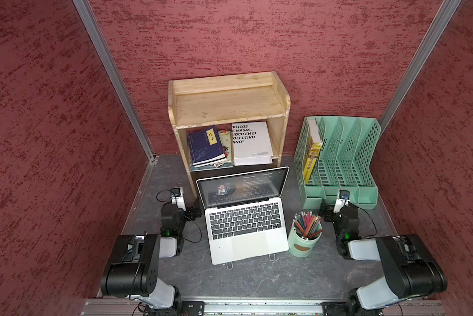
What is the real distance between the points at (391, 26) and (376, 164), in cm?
63.1
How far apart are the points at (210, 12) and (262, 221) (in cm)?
76.2
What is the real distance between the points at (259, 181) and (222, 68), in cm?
49.1
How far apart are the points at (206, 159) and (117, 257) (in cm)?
48.5
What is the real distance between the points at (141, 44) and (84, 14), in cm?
17.9
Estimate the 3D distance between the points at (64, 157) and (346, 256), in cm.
92.9
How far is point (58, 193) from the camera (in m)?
0.660
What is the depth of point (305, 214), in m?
0.822
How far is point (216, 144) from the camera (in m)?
0.936
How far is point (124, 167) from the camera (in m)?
1.000
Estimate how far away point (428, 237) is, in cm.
83.3
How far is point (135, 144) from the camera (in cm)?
112.0
